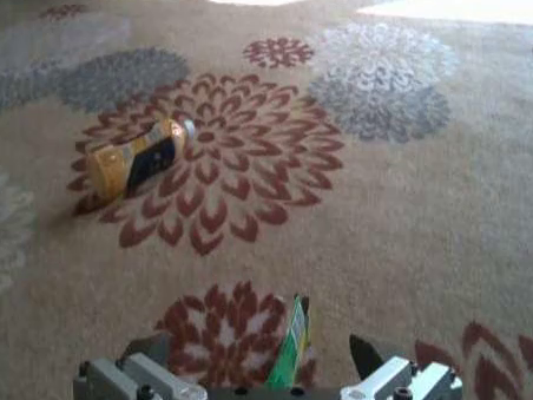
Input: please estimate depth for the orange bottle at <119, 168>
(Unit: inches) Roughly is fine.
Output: 26
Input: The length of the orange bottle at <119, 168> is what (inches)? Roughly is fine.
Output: 8
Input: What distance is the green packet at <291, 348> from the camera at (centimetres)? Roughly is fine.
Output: 39
